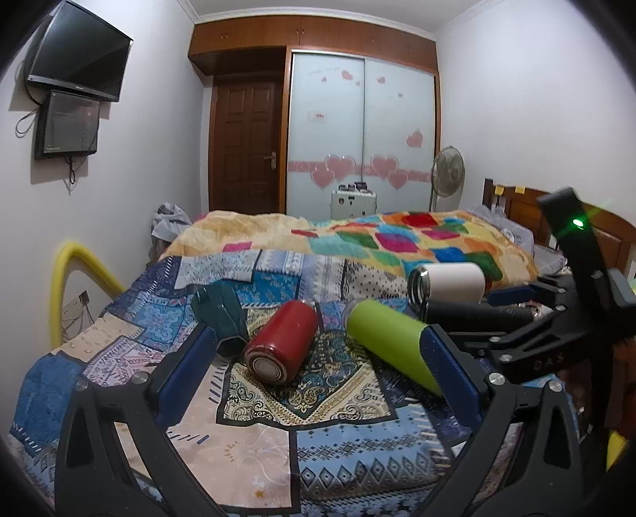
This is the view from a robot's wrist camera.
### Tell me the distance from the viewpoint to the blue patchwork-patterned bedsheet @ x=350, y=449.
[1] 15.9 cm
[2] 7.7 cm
1

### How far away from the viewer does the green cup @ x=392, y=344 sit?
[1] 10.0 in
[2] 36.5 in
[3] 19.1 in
1

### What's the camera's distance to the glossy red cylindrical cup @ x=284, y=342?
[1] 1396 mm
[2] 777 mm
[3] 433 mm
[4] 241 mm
4

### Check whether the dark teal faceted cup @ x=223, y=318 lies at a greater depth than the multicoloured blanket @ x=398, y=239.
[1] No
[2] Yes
1

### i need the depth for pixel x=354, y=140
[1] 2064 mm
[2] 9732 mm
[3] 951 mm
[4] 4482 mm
1

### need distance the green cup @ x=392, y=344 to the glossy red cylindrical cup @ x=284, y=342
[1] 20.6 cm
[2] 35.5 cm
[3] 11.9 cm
3

